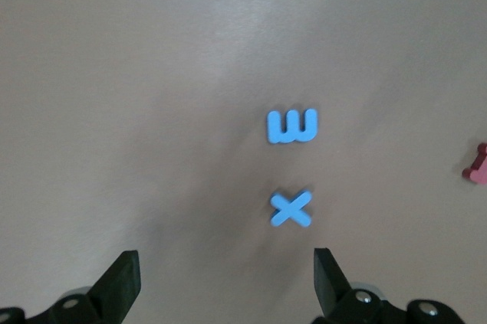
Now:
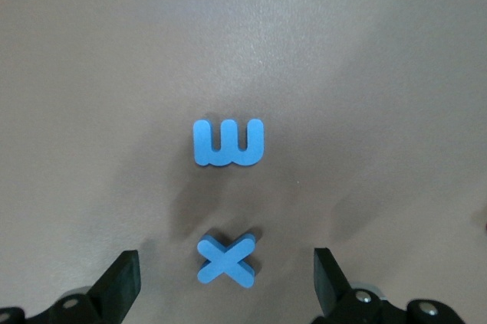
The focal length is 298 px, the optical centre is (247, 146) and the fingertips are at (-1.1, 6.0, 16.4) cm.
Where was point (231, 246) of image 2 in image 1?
[294, 198]
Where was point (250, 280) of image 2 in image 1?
[308, 221]
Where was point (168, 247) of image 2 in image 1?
[249, 202]
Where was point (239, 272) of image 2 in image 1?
[300, 216]
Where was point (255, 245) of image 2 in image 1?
[312, 196]
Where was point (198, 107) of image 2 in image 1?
[269, 102]
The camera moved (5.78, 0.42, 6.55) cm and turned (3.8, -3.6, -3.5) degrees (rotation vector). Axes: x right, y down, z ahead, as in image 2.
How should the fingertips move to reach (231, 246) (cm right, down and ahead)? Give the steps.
Same point in image 1: (294, 198)
Lens distortion: small
With the camera's turn undone = (294, 198) rotated by (-3.8, 3.6, 3.5) degrees = (310, 223)
Parallax in x = 310 - 231 = 79 px
Pixels from centre = 310 - 247 = 63 px
Depth = (focal length · move right - pixels from centre · move ahead) / parallax = (298 · 5.78 - 63 · 6.55) / 79 = (1722.44 - 412.65) / 79 = 1309.79 / 79 = 16.6 cm
Right of the camera = (x - centre x) · depth / focal length = (231 - 247) · 16.6 / 298 = -0.9 cm
Down from the camera = (y - centre y) · depth / focal length = (246 - 146) · 16.6 / 298 = 5.6 cm
Offset = (right, down, depth) - fingertips = (-0.9, 5.6, 16.6) - (-1.1, 6.0, 16.4) = (0.2, -0.4, 0.2) cm
Between the fingers? yes
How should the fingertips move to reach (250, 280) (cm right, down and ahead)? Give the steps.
Same point in image 1: (308, 221)
Lens distortion: small
With the camera's turn undone = (308, 221) rotated by (-3.8, 3.6, 3.5) degrees = (324, 248)
Parallax in x = 324 - 250 = 74 px
Pixels from centre = 324 - 247 = 77 px
Depth = (focal length · move right - pixels from centre · move ahead) / parallax = (298 · 5.78 - 77 · 6.55) / 74 = (1722.44 - 504.35) / 74 = 1218.09 / 74 = 16.5 cm
Right of the camera = (x - centre x) · depth / focal length = (250 - 247) · 16.5 / 298 = 0.2 cm
Down from the camera = (y - centre y) · depth / focal length = (280 - 146) · 16.5 / 298 = 7.4 cm
Offset = (right, down, depth) - fingertips = (0.2, 7.4, 16.5) - (-1.1, 6.0, 16.4) = (1.3, 1.4, 0.1) cm
Between the fingers? maybe
